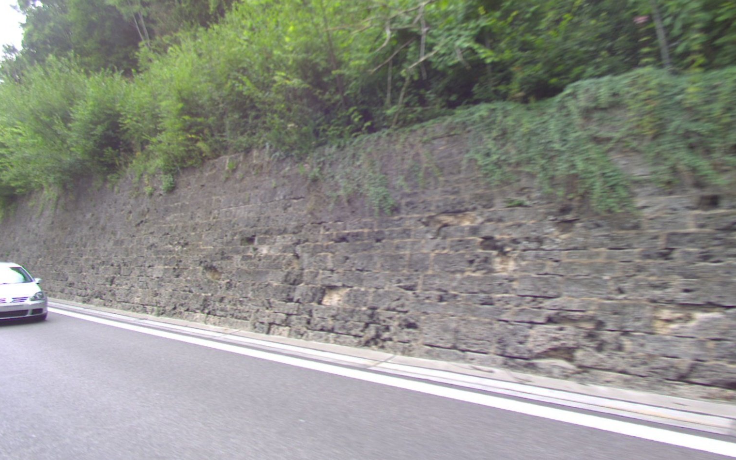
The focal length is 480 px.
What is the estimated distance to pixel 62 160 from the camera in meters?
20.3

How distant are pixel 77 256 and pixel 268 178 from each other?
11.0m

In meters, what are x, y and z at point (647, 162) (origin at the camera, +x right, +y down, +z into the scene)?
(3.09, -0.73, 5.32)

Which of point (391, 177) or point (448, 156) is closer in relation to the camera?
point (448, 156)

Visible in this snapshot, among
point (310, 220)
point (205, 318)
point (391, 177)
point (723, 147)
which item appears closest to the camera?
point (723, 147)

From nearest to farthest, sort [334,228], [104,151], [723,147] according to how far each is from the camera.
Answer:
[723,147]
[334,228]
[104,151]

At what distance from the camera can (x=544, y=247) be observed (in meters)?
5.86

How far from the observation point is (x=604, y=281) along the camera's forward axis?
17.3 feet

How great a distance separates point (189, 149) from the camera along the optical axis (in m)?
12.9

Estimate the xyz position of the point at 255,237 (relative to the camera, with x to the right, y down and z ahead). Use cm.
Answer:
(-232, 16, 1003)

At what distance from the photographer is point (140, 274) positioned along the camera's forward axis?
13468 mm

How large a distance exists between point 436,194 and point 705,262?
3484mm

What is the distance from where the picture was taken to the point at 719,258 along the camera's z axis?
4625 mm

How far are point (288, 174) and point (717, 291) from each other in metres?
7.42

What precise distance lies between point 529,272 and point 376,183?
3076 millimetres

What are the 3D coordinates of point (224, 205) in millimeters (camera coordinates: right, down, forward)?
(-3286, -557, 11225)

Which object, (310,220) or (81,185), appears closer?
(310,220)

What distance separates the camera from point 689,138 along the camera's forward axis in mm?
5052

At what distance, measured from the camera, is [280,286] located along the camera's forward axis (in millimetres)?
9044

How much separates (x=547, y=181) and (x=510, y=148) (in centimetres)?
81

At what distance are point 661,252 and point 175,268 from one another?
1075 cm

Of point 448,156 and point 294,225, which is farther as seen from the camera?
point 294,225

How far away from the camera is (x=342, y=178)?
8.52 meters
